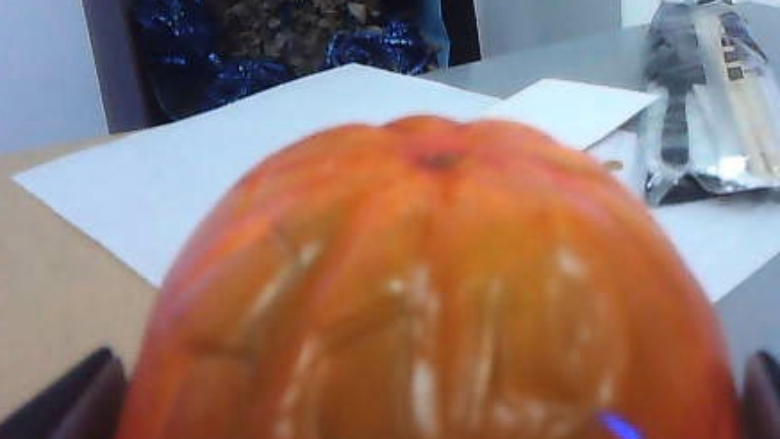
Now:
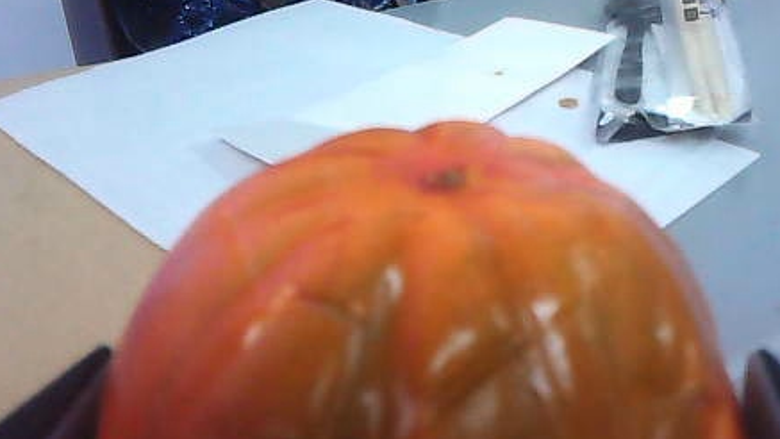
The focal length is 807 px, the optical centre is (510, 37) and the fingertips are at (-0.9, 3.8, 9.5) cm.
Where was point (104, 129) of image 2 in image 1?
[138, 196]
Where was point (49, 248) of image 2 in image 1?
[82, 319]
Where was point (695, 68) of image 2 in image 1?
[743, 127]
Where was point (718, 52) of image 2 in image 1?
[766, 110]
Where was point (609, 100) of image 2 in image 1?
[656, 161]
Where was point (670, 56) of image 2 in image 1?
[716, 115]
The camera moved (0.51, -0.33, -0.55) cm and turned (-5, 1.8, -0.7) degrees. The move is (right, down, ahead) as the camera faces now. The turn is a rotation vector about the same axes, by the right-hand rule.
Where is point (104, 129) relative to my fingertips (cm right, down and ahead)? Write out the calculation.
Same point in image 1: (138, 196)
Lens distortion: small
Corrected for the turn = (138, 196) rotated by (5, -1.8, 0.7) degrees = (110, 121)
Shift in y = 121 - 129 = -8 px, too small to triangulate
Depth by eye: about 25.6 cm
Right of the camera = (x - centre x) * depth / focal length = (104 - 510) * 25.6 / 807 = -12.9 cm
Down from the camera = (y - centre y) * depth / focal length = (129 - 37) * 25.6 / 807 = 2.9 cm
Offset = (right, down, depth) - fingertips = (-12.9, 2.9, 25.6) - (-0.9, 3.8, 9.5) = (-12.0, -0.9, 16.1) cm
If I closed now, would that point be between the fingertips? no
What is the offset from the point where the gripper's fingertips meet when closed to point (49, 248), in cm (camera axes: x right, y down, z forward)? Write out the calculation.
Same point in image 1: (82, 319)
Lens distortion: small
Corrected for the turn = (82, 319) rotated by (5, -1.8, 0.7) degrees = (58, 241)
Shift in x = 58 - 49 = 9 px, too small to triangulate
Depth by eye: about 19.8 cm
Right of the camera = (x - centre x) * depth / focal length = (49 - 510) * 19.8 / 807 = -11.3 cm
Down from the camera = (y - centre y) * depth / focal length = (248 - 37) * 19.8 / 807 = 5.2 cm
Offset = (right, down, depth) - fingertips = (-11.3, 5.2, 19.8) - (-0.9, 3.8, 9.5) = (-10.4, 1.4, 10.3) cm
If I closed now, would that point be between the fingertips? no
